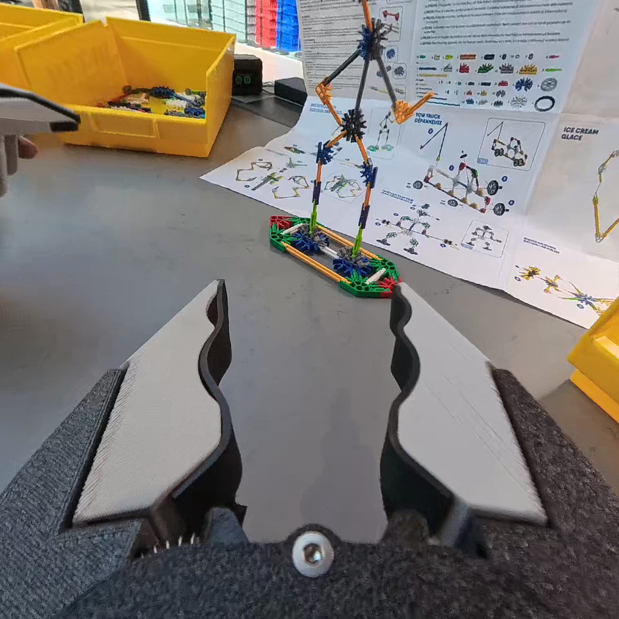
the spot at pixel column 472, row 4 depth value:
41.8 centimeters.
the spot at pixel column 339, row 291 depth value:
33.1 centimeters.
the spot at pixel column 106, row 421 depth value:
7.7 centimeters.
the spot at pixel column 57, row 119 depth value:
23.3 centimeters.
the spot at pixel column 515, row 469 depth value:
6.6 centimeters.
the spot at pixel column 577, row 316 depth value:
33.9 centimeters.
